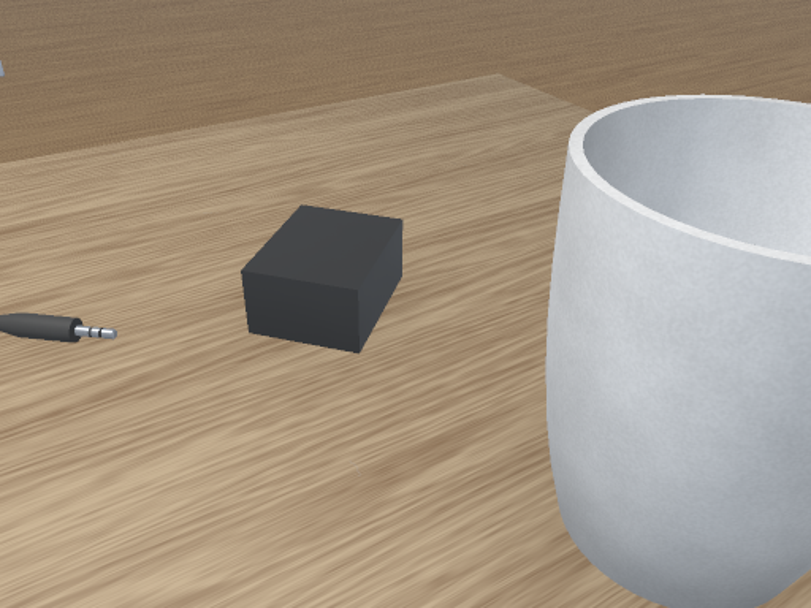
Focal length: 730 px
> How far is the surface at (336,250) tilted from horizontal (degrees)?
0 degrees
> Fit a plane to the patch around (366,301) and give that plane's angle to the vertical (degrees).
0 degrees
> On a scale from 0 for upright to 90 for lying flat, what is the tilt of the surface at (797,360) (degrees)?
1 degree
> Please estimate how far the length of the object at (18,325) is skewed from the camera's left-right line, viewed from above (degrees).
8 degrees
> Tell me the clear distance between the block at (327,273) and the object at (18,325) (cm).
4 cm
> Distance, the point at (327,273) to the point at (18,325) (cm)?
11 cm
